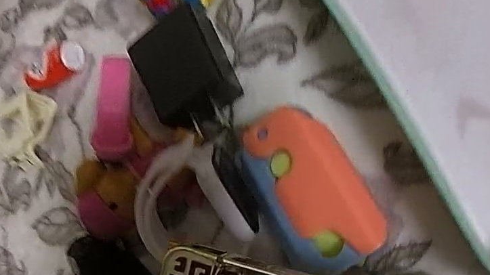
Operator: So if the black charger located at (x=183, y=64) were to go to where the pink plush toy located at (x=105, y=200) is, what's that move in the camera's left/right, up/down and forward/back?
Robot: left by 0.038 meters, then down by 0.063 meters, then back by 0.001 meters
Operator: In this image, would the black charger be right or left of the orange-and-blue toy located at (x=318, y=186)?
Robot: left
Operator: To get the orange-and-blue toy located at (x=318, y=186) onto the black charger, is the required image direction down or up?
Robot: up
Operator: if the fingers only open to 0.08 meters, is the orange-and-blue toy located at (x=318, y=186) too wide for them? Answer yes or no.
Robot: no
